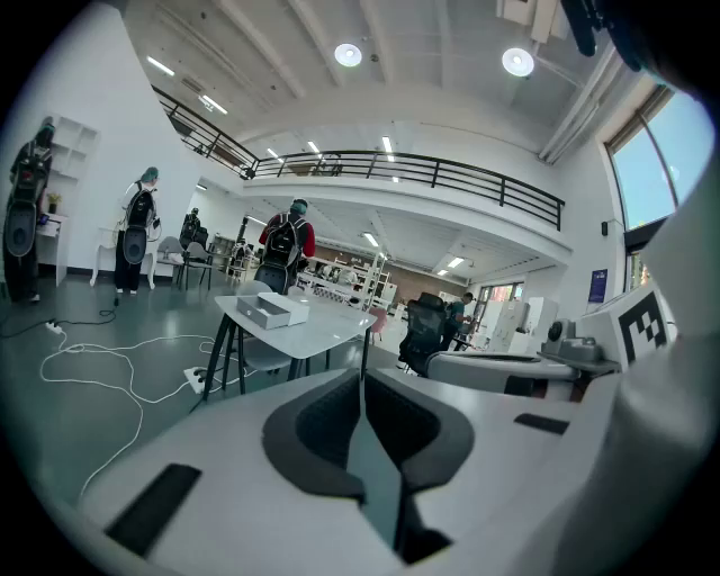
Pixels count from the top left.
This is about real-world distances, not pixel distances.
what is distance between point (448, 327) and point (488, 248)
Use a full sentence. As the crow flies, point (448, 327) to point (488, 248) is 2.59 m.
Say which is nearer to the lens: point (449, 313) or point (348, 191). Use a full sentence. In this photo, of point (449, 313) and point (348, 191), the one closer to the camera is point (449, 313).
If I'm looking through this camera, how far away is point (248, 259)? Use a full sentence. Judging by eye, point (248, 259) is 4.21 m from the camera.
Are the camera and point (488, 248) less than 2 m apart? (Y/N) N
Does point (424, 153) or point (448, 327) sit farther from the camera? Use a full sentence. Seen from the camera, of point (424, 153) and point (448, 327) the further one is point (424, 153).
